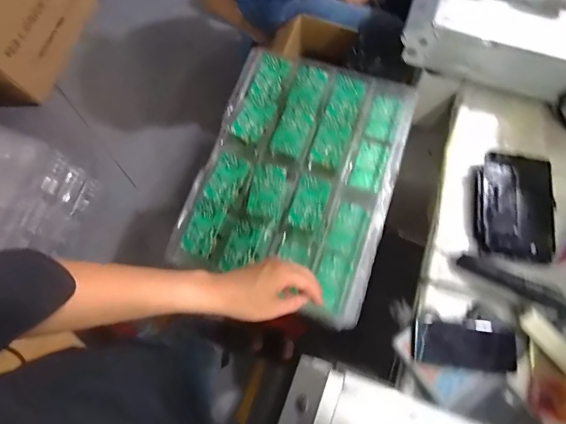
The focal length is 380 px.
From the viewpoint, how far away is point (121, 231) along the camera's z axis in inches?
66.36

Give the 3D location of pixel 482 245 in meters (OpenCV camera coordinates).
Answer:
(0.359, 0.059, 0.672)

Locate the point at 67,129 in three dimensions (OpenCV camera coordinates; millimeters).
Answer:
(-897, -345, 1618)

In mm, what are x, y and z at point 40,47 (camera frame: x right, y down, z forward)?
(-1014, -689, 1615)

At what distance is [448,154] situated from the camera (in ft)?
2.546

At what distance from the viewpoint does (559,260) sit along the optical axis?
0.649 m

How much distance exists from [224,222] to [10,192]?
941 mm

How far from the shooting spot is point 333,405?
1.616 feet

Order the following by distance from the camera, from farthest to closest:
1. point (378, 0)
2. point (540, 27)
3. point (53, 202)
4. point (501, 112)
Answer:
point (53, 202), point (378, 0), point (501, 112), point (540, 27)

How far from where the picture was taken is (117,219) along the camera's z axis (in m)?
1.676

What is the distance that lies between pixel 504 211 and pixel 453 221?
8.8 cm

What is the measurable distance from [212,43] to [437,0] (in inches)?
56.22

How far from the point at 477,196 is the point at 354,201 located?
0.230m

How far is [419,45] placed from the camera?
731mm

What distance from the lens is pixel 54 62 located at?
1730mm

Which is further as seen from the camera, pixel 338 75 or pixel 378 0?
pixel 378 0

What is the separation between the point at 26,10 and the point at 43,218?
0.810 meters

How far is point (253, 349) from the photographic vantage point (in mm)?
1369

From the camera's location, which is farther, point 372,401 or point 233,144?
point 233,144

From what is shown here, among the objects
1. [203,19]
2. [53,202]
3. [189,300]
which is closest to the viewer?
[189,300]

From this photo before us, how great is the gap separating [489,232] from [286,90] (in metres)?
0.475

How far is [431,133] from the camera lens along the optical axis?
3.303 ft

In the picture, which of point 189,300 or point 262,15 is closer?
point 189,300
